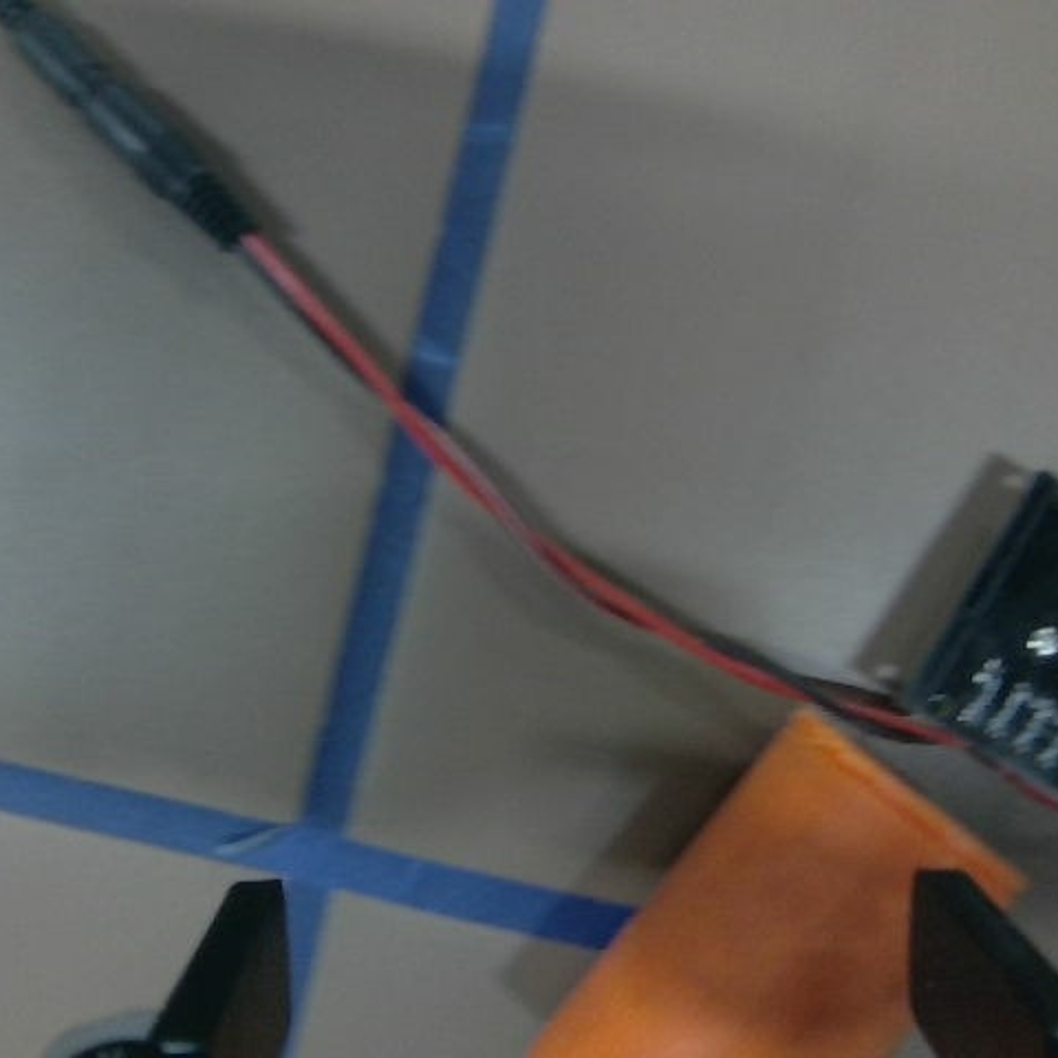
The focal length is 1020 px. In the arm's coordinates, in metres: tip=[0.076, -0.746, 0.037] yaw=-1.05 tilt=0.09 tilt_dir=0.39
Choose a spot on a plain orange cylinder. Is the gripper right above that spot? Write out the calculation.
Plain orange cylinder: pixel (765, 948)
Going straight down, the gripper lands at: (572, 813)
Error right in the picture ≈ 0.027 m
Error up in the picture ≈ -0.009 m
Picture right, in the arm's axes = (cos(yaw), sin(yaw)) = (cos(-1.05), sin(-1.05)) = (0.498, -0.867)
Picture up, in the arm's axes = (-sin(yaw), cos(yaw)) = (0.867, 0.498)
Move = error right * picture right + error up * picture up = 0.027 * (0.498, -0.867) + (-0.009) * (0.867, 0.498) = (0.006, -0.028) m
Goal = tip + move = (0.076, -0.746) + (0.006, -0.028) = (0.082, -0.774) m
Length of the move = sqrt(0.006^2 + (-0.028)^2) = 0.029 m
Lined up (within 0.02 m)? 0.029 >= 0.02, so no
